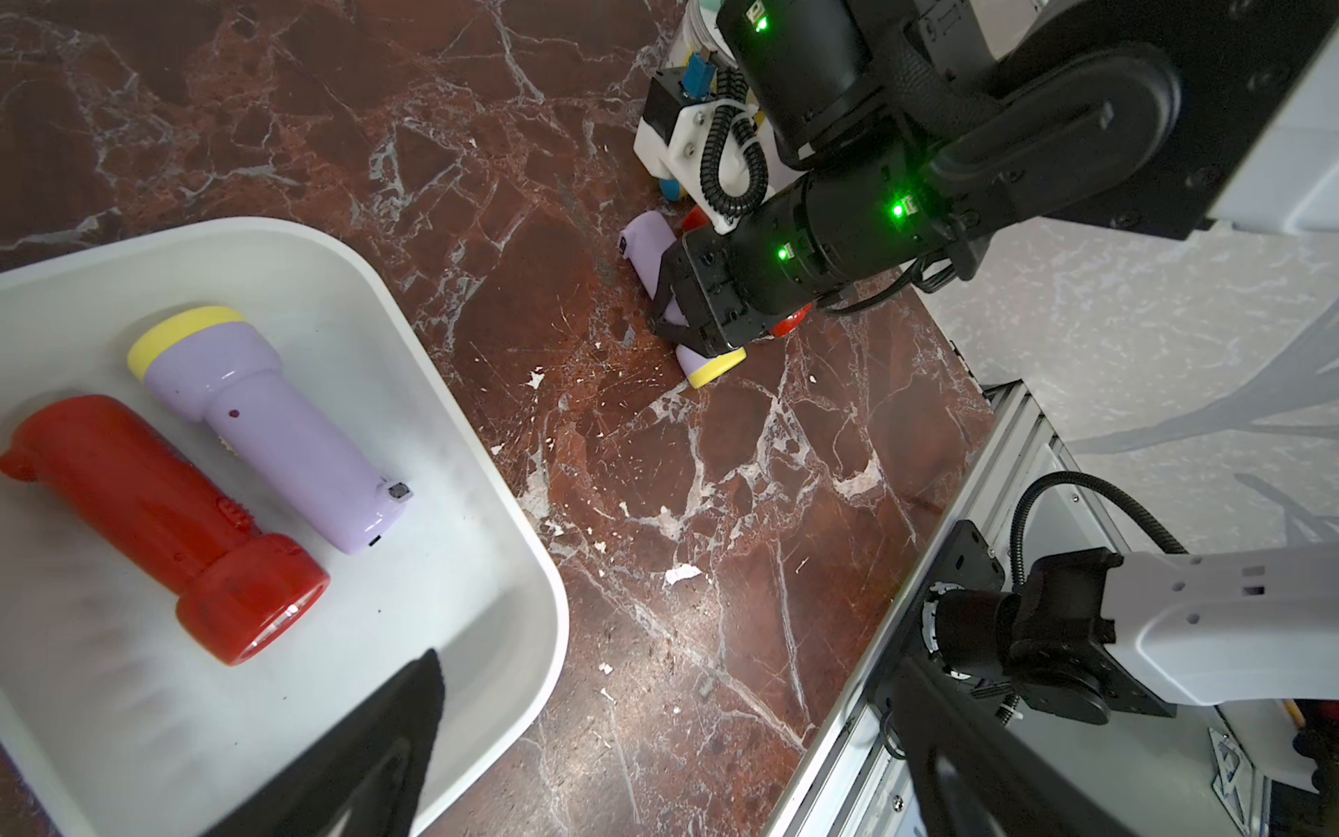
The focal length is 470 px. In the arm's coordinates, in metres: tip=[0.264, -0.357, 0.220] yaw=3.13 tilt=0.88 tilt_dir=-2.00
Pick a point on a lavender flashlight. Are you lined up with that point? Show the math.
Lavender flashlight: pixel (275, 428)
Spot straight below the gripper: (513, 617)
Offset right in the image ≈ -0.117 m
Offset up in the image ≈ 0.081 m
Image right, in the arm's axes = (cos(yaw), sin(yaw)) = (cos(3.13), sin(3.13)) = (-1.000, 0.012)
Image up, in the arm's axes = (-sin(yaw), cos(yaw)) = (-0.012, -1.000)
Move = offset right × image right + offset up × image up = -0.117 × (-1.000, 0.012) + 0.081 × (-0.012, -1.000) = (0.116, -0.082) m
Target = tip + move = (0.264, -0.357) + (0.116, -0.082) = (0.380, -0.439) m
Distance to move = √(0.116² + (-0.082)²) = 0.142 m
Lined up (within 0.02 m)? 0.142 ≥ 0.02, so no
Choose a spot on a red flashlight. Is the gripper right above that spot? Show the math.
Red flashlight: pixel (167, 522)
Spot straight below the gripper: (513, 617)
Offset right in the image ≈ -0.145 m
Offset up in the image ≈ 0.041 m
Image right, in the arm's axes = (cos(yaw), sin(yaw)) = (cos(3.13), sin(3.13)) = (-1.000, 0.012)
Image up, in the arm's axes = (-sin(yaw), cos(yaw)) = (-0.012, -1.000)
Move = offset right × image right + offset up × image up = -0.145 × (-1.000, 0.012) + 0.041 × (-0.012, -1.000) = (0.145, -0.043) m
Target = tip + move = (0.264, -0.357) + (0.145, -0.043) = (0.409, -0.400) m
Distance to move = √(0.145² + (-0.043)²) = 0.151 m
Lined up (within 0.02 m)? 0.151 ≥ 0.02, so no
